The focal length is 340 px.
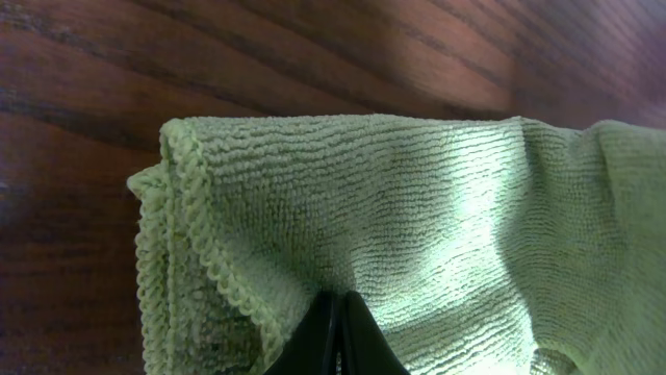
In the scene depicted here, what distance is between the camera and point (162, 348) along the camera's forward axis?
0.241 ft

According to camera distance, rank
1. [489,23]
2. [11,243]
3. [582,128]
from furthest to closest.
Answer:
[582,128] → [489,23] → [11,243]

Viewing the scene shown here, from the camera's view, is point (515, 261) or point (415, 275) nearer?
point (415, 275)

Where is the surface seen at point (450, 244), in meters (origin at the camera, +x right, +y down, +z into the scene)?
(0.040, 0.020, 0.118)

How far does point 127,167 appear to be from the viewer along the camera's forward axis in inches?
2.68

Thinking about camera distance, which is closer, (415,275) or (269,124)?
(269,124)

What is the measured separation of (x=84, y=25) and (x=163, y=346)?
0.216ft

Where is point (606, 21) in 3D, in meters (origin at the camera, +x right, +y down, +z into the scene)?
(0.131, -0.081, 0.162)

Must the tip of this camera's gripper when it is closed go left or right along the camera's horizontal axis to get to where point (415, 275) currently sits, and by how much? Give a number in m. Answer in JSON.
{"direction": "right", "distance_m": 0.027}

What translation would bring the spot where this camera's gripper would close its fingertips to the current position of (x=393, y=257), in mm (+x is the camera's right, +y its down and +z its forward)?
(19, -12, 10)

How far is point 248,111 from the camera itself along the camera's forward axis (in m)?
0.079

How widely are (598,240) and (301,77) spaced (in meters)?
0.134

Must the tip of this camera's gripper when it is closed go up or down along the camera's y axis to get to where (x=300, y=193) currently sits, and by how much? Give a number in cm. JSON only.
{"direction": "up", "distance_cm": 3.3}

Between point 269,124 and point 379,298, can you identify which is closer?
point 269,124

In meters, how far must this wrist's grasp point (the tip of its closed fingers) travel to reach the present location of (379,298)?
0.017

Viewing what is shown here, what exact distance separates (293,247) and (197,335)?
1.14 inches

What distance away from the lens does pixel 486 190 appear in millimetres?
121

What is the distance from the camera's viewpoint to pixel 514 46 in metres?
0.128

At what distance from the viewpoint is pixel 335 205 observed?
0.292 feet

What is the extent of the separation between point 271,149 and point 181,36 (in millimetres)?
29

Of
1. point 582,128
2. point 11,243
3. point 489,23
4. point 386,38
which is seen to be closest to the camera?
point 11,243

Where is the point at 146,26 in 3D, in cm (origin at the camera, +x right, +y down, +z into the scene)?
(-3.7, -3.2, 6.6)

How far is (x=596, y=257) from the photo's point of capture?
136 mm

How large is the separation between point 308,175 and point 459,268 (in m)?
0.073

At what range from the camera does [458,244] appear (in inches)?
4.72

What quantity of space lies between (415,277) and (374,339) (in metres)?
0.050

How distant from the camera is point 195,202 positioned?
6.9cm
